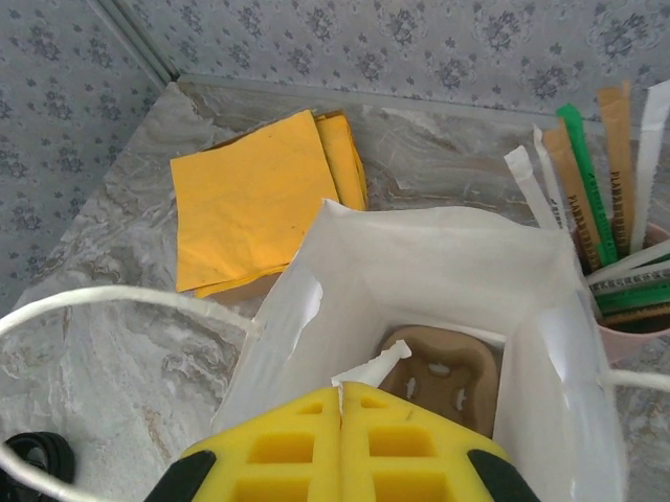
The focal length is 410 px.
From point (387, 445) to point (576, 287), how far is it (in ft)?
0.407

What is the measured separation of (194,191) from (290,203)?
134 millimetres

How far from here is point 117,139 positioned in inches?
29.21

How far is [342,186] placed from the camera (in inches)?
18.72

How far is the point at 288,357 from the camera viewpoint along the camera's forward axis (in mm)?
219

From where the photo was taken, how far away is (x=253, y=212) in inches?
19.05

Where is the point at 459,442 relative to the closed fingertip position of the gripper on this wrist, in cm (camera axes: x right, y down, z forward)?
(1.8, -0.5, -2.9)

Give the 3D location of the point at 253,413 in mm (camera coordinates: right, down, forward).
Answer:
(-39, 77, 194)

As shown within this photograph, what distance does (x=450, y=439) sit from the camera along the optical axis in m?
0.066

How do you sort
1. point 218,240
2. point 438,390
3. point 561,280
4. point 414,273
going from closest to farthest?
point 561,280, point 414,273, point 438,390, point 218,240

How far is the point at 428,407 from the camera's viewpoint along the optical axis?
0.384 meters

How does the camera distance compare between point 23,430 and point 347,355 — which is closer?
point 347,355

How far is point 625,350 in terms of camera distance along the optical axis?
32.0 cm

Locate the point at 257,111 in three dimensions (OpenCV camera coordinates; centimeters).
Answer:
(-12.6, -22.3, 64.8)

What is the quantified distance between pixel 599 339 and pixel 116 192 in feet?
2.257

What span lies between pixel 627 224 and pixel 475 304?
0.446 feet

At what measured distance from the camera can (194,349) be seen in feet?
1.614

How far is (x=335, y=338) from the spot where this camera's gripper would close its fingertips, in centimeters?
18.7

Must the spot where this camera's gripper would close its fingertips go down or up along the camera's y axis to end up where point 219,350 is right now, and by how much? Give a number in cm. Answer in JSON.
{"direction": "down", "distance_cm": 8.2}

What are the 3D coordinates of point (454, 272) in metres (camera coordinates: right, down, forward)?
(0.069, 0.012, 0.239)

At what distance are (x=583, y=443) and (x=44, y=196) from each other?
775 millimetres

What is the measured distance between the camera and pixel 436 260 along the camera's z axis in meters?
0.232

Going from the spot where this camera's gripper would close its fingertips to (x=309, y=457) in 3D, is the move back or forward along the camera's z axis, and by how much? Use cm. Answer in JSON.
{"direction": "back", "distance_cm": 2.2}

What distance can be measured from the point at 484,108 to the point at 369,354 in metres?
0.370

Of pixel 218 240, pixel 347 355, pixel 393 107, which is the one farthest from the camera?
pixel 393 107

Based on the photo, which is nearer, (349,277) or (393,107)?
(349,277)

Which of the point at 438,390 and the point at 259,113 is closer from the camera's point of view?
the point at 438,390
